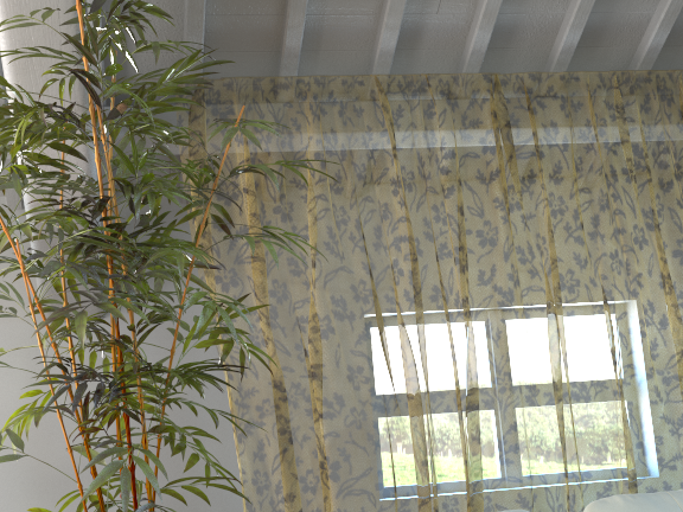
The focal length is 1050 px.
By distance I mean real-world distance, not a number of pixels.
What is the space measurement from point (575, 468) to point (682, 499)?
6.67m

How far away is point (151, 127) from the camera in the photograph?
3014 mm

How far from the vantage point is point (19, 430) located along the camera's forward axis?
324 cm

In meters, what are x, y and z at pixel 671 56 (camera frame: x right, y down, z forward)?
(1.58, -0.96, 5.11)

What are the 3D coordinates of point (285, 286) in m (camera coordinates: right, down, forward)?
(-0.58, 0.31, 10.70)

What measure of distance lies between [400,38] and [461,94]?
5.88 metres

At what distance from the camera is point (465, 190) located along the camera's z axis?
1022cm

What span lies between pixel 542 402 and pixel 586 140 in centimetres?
254

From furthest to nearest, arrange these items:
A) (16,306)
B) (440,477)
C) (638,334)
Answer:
(638,334), (440,477), (16,306)

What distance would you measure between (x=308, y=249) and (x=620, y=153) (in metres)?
3.20

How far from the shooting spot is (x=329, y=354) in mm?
10235

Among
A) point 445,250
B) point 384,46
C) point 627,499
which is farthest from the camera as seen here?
point 445,250

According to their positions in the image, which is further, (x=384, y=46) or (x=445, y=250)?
(x=445, y=250)

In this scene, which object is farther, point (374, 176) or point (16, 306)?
point (374, 176)

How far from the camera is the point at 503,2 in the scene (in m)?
4.66

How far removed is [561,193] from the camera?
34.1 ft

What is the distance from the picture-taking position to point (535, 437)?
9.50m

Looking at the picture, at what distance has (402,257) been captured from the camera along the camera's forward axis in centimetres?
1005

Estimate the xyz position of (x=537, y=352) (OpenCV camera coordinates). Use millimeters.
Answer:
(1860, 917, 10086)

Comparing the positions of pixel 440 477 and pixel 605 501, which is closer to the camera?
pixel 605 501

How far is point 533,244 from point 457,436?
1902mm

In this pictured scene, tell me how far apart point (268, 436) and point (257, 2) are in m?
6.42

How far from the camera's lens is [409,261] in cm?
1035
